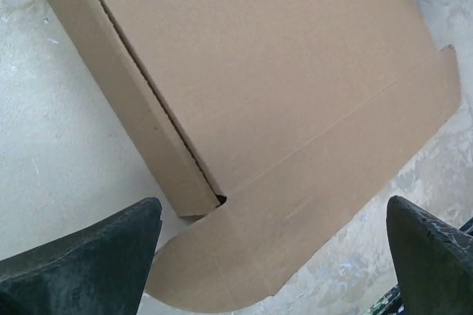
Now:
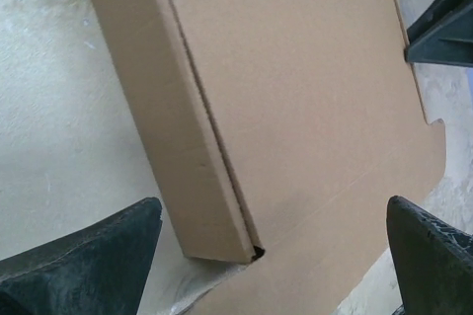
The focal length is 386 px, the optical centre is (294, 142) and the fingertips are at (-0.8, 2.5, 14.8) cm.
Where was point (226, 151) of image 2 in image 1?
[172, 111]
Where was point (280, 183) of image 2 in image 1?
[239, 132]
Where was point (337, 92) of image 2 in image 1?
[302, 34]
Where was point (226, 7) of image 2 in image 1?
out of view
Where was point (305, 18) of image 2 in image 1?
out of view
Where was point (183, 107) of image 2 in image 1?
[125, 78]
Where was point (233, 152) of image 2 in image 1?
[179, 110]
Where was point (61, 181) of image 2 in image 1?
[48, 164]
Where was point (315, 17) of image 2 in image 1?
out of view
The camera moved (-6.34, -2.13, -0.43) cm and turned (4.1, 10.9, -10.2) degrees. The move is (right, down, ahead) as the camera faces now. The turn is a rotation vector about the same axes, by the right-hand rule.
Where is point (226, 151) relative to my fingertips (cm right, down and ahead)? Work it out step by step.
Same point in image 1: (172, 111)
Lens distortion: small
Corrected for the turn = (172, 111) rotated by (-4.1, -10.9, 10.2) degrees = (92, 108)
Shift in x = 92 - 226 = -134 px
Pixels from centre = 92 - 294 = -202 px
Depth = (focal length * move right - pixels from centre * move ahead) / shift = (386 * (-6.34) - (-202) * (-0.43)) / (-134) = (-2447.24 - 86.86) / (-134) = -2534.1 / (-134) = 18.9 cm
Right of the camera = (x - centre x) * depth / focal length = (226 - 294) * 18.9 / 386 = -3.3 cm
Down from the camera = (y - centre y) * depth / focal length = (151 - 142) * 18.9 / 386 = 0.4 cm
From the fingertips = (right, down, depth) - fingertips = (-3.3, 0.4, 18.9) - (-0.8, 2.5, 14.8) = (-2.5, -2.1, 4.1) cm
Between the fingers? no
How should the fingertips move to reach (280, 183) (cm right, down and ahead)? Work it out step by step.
Same point in image 1: (239, 132)
Lens distortion: small
Corrected for the turn = (239, 132) rotated by (-4.1, -10.9, 10.2) degrees = (162, 143)
Shift in x = 162 - 280 = -118 px
Pixels from centre = 162 - 294 = -132 px
Depth = (focal length * move right - pixels from centre * move ahead) / shift = (386 * (-6.34) - (-132) * (-0.43)) / (-118) = (-2447.24 - 56.76) / (-118) = -2504 / (-118) = 21.2 cm
Right of the camera = (x - centre x) * depth / focal length = (280 - 294) * 21.2 / 386 = -0.8 cm
Down from the camera = (y - centre y) * depth / focal length = (183 - 142) * 21.2 / 386 = 2.3 cm
From the fingertips = (right, down, depth) - fingertips = (-0.8, 2.3, 21.2) - (-0.8, 2.5, 14.8) = (0.0, -0.2, 6.4) cm
Between the fingers? no
